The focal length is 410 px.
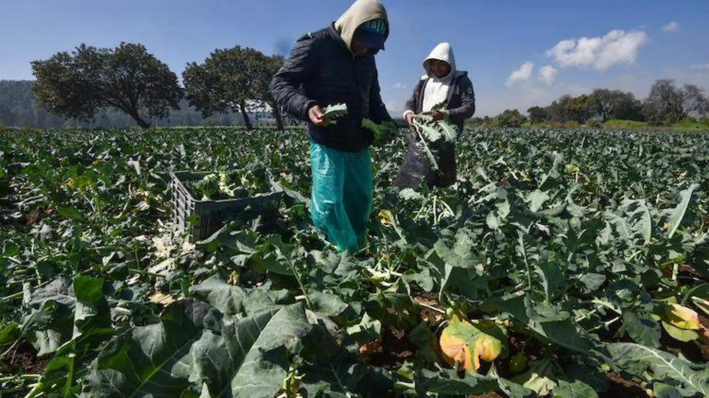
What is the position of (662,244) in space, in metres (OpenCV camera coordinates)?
(1.56, 0.23, 2.06)

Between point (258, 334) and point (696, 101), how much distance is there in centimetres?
9607

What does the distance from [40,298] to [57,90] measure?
190ft

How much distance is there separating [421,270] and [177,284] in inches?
50.4

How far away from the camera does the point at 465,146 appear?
8.69m

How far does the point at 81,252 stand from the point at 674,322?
3.24 metres

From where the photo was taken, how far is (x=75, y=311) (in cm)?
148

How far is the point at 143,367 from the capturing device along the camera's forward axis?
1058mm

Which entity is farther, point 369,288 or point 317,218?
point 317,218

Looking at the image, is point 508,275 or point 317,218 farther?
point 317,218

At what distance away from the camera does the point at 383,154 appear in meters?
7.50

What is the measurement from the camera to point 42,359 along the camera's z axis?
6.28 ft

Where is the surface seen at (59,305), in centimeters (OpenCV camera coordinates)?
(-109, 39, 150)

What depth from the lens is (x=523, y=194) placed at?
116 inches

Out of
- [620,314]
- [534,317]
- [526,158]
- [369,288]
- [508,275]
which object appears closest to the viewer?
[534,317]

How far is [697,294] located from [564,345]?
1.24m

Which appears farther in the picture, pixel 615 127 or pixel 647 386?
pixel 615 127

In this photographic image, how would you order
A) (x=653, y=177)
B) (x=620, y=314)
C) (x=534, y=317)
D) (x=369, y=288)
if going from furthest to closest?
1. (x=653, y=177)
2. (x=369, y=288)
3. (x=620, y=314)
4. (x=534, y=317)

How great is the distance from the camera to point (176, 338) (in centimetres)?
112

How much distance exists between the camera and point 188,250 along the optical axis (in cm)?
285

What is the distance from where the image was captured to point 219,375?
1.04m

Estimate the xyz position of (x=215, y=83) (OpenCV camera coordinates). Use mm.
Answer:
(-17259, -14302, 50375)

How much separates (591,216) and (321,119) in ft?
7.60
